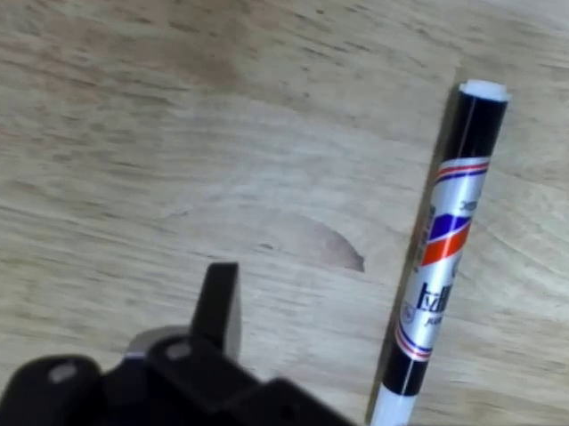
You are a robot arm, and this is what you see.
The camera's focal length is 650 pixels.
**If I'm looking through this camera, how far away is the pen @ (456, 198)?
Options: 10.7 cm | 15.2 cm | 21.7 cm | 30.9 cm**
21.7 cm

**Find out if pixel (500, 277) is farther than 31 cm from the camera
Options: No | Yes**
No

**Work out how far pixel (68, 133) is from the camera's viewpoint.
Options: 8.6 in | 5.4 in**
8.6 in

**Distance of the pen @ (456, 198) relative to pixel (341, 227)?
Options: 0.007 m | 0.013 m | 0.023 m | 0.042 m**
0.042 m

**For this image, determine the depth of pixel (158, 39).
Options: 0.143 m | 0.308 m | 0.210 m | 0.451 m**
0.210 m

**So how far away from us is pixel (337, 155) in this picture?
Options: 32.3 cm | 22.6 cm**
22.6 cm

